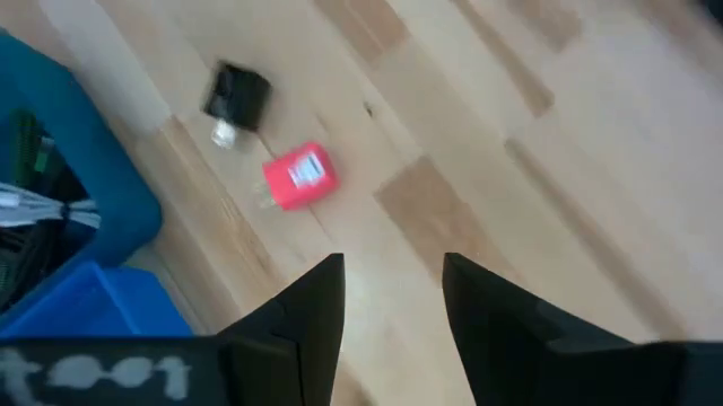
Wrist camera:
Q1. Up-down offset from the TCP line to the black plug block near <238, 96>, per the wrist camera?
A1. 0.041 m up

Q2. Hey, is the pink plug block near <299, 179> within 0.06 m of your fingertips right now? Reply YES or NO.
A2. NO

Q3. is the gripper right of the black plug block near <238, 96>
Reply YES or NO.
A3. YES

Q4. How deep is the black plug block near <238, 96> relative to the fingertips, in the gripper's pointing direction?
A4. approximately 0.156 m

